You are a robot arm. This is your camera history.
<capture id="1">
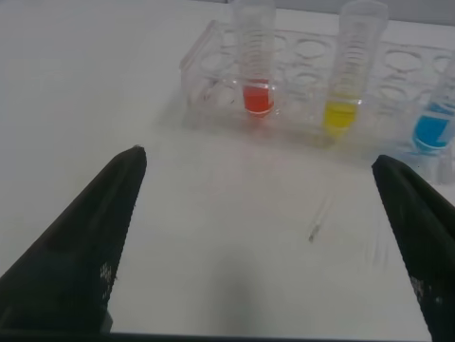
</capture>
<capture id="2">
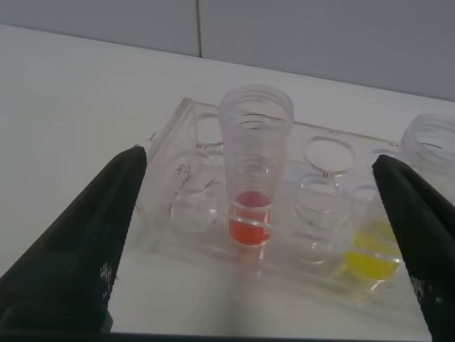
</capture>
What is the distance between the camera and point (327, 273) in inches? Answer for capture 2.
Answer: 7.9in.
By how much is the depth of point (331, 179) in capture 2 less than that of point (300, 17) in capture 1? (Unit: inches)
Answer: 7.1in.
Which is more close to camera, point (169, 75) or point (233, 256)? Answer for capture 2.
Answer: Point (233, 256).
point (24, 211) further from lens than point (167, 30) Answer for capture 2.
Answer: Nope.
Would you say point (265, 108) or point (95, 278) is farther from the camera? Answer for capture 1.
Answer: Point (265, 108).
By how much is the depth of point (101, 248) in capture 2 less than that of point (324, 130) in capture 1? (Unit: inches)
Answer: 7.7in.
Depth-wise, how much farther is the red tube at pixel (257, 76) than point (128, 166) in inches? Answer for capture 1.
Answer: 6.6in.
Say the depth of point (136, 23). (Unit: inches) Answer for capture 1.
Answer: 18.6in.
